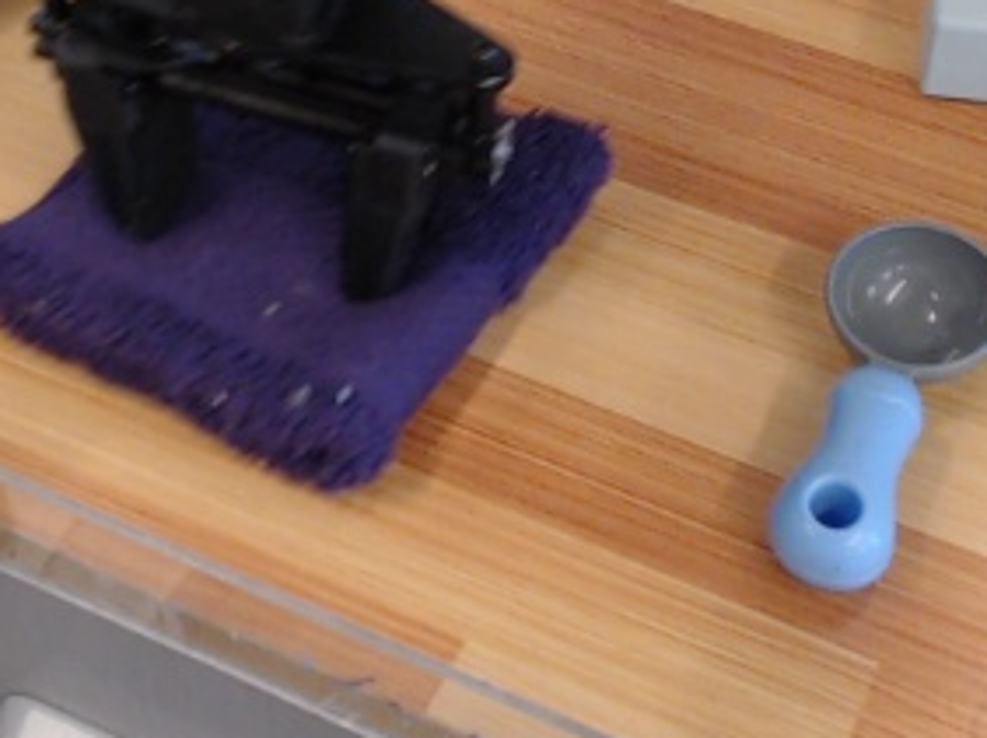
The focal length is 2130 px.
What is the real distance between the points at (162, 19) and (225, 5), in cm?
1.7
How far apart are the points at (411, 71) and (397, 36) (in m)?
0.008
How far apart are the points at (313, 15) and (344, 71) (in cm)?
2.9
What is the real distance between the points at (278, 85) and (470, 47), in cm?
4.3
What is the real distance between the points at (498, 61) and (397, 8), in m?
0.024
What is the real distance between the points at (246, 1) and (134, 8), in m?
0.027
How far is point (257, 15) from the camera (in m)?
0.403
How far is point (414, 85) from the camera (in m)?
0.425
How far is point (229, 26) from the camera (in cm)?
40.7
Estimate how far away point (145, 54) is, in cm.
43.1
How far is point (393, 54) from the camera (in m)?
0.406
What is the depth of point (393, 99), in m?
0.423
